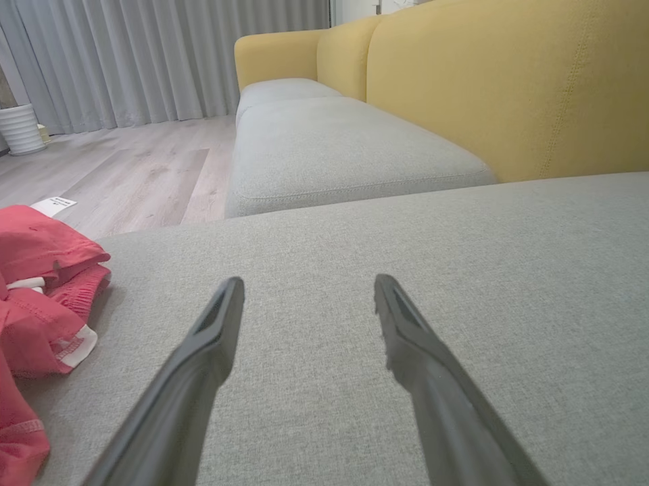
Operator: The spot at pixel 151,77 or the spot at pixel 328,383: which one is nearer the camera?
Robot: The spot at pixel 328,383.
Operator: Tell me the distance from the viewpoint to the spot at pixel 624,327. Measure in centimetres.
Robot: 24.0 cm.
Operator: Range to the spot at pixel 583,442? Measure in centimetres.
Robot: 17.9 cm.
Operator: In this photo, does the spot at pixel 363,139 lie less than 190 cm from the point the shot was taken from?
Robot: Yes.
